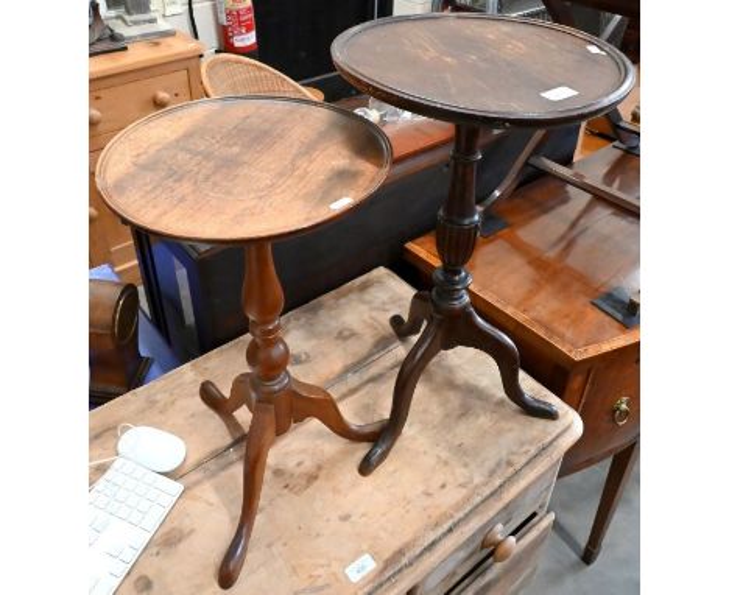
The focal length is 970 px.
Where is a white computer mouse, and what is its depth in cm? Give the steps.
Position in the image: (151, 449)
Endpoints: (119, 440), (184, 457)
Apparent size = sqrt((184 - 119)^2 + (457 - 440)^2) = 67 px
Actual size ≈ 10.9 cm
Depth = focal length * actual size / apparent size = 970 * 10.9 / 67 = 157.8 cm
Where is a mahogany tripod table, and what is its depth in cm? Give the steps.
Position in the image: (251, 209)
Endpoints: (232, 583), (237, 102)
Apparent size = sqrt((237 - 232)^2 + (583 - 102)^2) = 481 px
Actual size ≈ 66.8 cm
Depth = focal length * actual size / apparent size = 970 * 66.8 / 481 = 134.7 cm
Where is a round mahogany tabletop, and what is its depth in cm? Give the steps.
Position in the image: (485, 69)
Endpoints: (332, 53), (631, 81)
Apparent size = sqrt((631 - 332)^2 + (81 - 53)^2) = 300 px
Actual size ≈ 43.8 cm
Depth = focal length * actual size / apparent size = 970 * 43.8 / 300 = 141.6 cm
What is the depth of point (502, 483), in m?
1.581
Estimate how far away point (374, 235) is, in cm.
196.1
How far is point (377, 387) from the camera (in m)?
1.737
